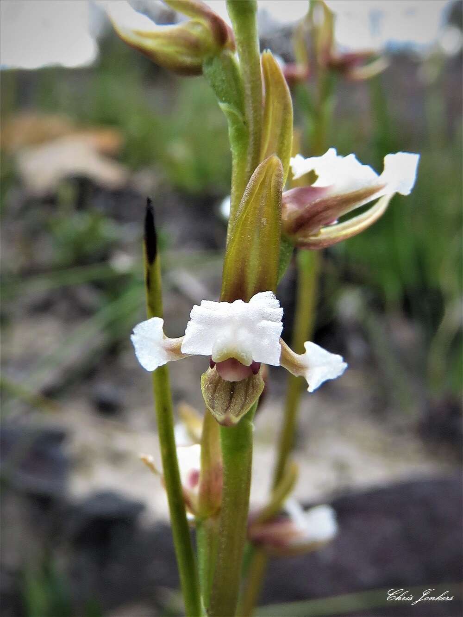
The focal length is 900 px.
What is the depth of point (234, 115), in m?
0.06
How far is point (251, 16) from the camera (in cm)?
5.9
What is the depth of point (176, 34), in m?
0.06
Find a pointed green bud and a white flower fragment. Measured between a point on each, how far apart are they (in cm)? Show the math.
Pointed green bud: at (255, 236), depth: about 5.7 cm
White flower fragment: at (236, 341), depth: about 5.5 cm
Gap in the image plane: about 0.7 cm
Depth gap = 5.7 - 5.5 = 0.2 cm
Straight-line distance = sqrt(gap in the image plane^2 + depth gap^2) = sqrt(0.7^2 + 0.2^2) = 0.7 cm
